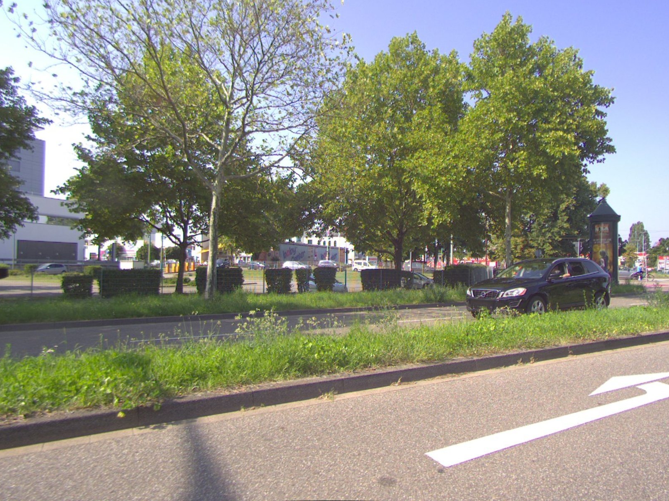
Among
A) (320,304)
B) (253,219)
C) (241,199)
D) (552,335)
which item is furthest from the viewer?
(253,219)

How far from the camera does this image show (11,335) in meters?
8.31

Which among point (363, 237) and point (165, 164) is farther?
point (363, 237)

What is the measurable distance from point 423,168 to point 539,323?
45.2 feet

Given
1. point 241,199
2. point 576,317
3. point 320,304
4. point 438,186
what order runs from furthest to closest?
point 241,199, point 438,186, point 320,304, point 576,317

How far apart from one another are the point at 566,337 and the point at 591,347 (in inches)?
19.3

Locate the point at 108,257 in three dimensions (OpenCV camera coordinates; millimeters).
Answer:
(-35495, 1121, 64666)

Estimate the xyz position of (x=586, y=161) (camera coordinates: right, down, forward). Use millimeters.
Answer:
(12696, -4335, 20821)

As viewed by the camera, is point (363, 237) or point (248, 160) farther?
point (363, 237)

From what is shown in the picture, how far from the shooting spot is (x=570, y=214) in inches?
2827

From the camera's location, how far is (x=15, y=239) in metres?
59.6

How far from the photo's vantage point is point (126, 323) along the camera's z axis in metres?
10.1

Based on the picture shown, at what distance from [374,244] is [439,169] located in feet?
35.1

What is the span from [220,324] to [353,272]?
131 ft

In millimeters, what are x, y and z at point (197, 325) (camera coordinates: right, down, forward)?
(-3250, 1712, 9781)

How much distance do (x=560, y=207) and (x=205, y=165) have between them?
6642 cm

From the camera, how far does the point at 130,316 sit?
34.7 feet

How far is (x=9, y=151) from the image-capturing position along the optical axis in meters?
19.4

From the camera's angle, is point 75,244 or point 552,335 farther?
point 75,244

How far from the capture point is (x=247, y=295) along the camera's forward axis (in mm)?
15149

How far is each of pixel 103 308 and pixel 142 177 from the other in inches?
545

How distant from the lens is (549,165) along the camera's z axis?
2195cm

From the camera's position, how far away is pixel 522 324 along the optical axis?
22.7 feet
